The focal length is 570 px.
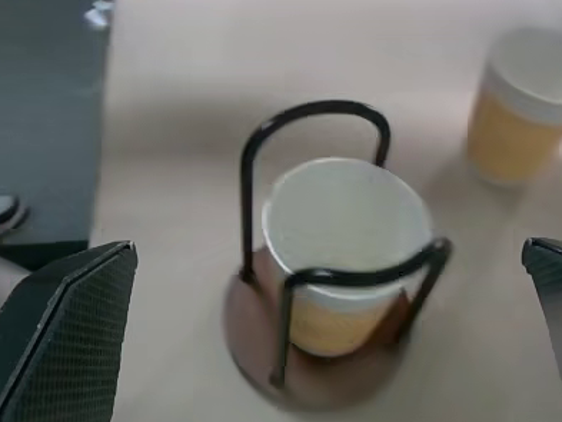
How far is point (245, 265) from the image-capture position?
1.049 feet

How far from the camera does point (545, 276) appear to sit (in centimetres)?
9.7

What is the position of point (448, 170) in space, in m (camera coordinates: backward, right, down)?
(-0.376, 0.112, -0.027)

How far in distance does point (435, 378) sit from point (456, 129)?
184mm

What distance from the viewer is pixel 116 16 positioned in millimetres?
470

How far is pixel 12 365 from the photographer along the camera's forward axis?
63mm

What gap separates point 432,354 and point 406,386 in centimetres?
2.3

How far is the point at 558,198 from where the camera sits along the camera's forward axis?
366 millimetres

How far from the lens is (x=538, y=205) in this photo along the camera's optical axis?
36.2 centimetres

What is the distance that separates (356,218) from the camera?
0.24m

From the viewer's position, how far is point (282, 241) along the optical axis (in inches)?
9.03

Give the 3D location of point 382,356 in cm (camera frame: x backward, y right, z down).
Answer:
(-29.7, 5.4, 7.7)

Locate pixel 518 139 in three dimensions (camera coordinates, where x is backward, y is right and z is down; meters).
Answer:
(-0.343, 0.145, -0.044)

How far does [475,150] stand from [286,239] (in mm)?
200

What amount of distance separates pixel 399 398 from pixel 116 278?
22.8 cm

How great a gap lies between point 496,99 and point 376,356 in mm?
166

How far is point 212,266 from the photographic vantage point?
330 millimetres
